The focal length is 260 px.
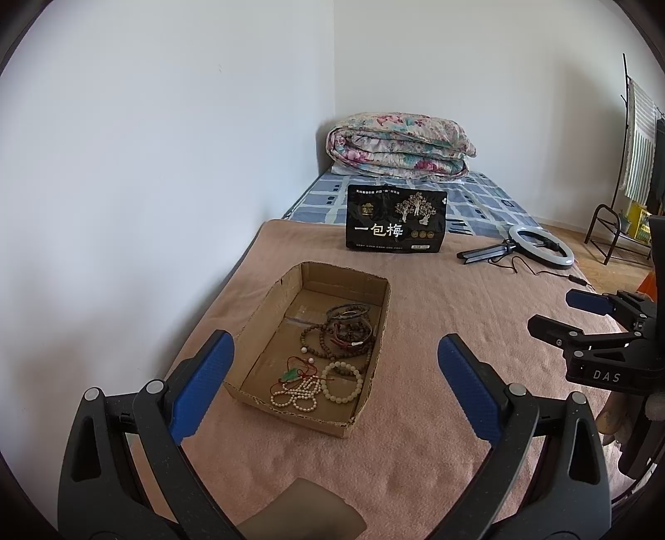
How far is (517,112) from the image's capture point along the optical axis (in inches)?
46.03

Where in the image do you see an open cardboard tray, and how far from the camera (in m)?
(266, 303), 0.369 m

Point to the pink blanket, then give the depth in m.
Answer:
(437,299), 0.453 m

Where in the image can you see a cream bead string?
(297, 395)

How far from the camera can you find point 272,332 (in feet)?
1.249

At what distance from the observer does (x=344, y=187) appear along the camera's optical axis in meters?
1.053

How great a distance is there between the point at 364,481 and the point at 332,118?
160.6 cm

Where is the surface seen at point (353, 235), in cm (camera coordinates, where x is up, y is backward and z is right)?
(6.1, -57.6, 4.5)

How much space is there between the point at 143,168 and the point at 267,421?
0.376 metres

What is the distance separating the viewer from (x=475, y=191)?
107.2cm

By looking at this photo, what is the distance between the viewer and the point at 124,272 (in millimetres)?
258

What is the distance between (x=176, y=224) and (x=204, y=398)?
0.366 metres

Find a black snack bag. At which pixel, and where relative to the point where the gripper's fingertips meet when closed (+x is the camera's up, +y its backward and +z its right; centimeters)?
(397, 218), offset (13.3, -42.7, 14.3)

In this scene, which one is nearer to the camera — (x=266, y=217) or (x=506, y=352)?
(x=506, y=352)

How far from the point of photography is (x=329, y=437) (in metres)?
0.255

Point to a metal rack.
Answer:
(615, 233)

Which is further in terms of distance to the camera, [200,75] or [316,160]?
[316,160]

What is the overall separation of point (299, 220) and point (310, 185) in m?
0.389

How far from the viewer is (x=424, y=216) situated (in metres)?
0.554

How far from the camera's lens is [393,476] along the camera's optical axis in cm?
20.8

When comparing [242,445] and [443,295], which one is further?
[443,295]

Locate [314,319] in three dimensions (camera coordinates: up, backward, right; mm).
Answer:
(-92, -406, -32)

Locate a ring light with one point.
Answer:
[540,245]
